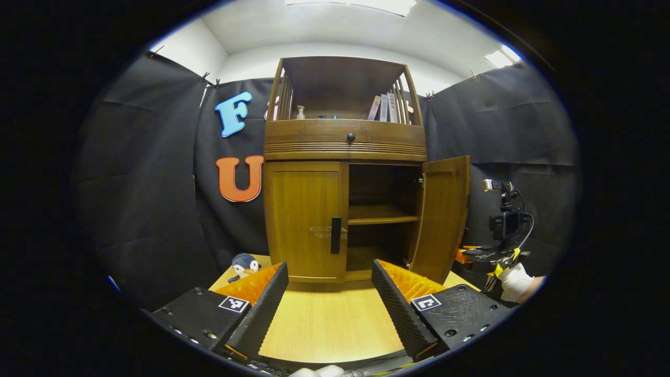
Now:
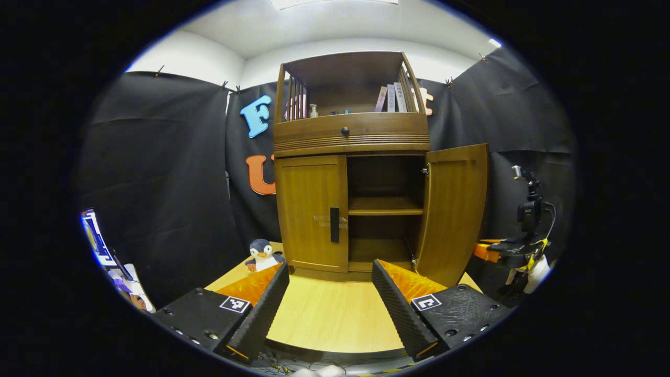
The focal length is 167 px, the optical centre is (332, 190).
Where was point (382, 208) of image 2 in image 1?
[377, 216]
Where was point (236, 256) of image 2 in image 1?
[208, 271]
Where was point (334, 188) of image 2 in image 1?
[334, 196]
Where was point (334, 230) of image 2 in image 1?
[335, 241]
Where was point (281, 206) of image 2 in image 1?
[269, 214]
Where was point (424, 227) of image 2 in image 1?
[418, 233]
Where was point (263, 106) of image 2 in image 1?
[241, 103]
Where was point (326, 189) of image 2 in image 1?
[325, 197]
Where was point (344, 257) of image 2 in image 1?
[342, 267]
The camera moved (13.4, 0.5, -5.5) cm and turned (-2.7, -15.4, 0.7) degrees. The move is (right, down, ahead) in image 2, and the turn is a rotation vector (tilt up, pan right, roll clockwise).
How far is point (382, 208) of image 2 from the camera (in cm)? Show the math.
Same point in image 1: (377, 216)
Lens distortion: small
Corrected for the turn = (377, 216) rotated by (2.7, 15.4, -0.7) degrees = (430, 210)
Shift in x = 430 - 382 = 48 px
Pixels from centre = 430 - 332 = 98 px
Depth = (focal length * move right - pixels from centre * move ahead) / shift = (167 * 13.4 - 98 * (-5.5)) / 48 = (2237.8 - (-539)) / 48 = 2776.8 / 48 = 57.9 cm
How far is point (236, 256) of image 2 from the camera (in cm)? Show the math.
Same point in image 1: (208, 271)
Lens distortion: too large to triangulate
Depth ~ 94.4 cm
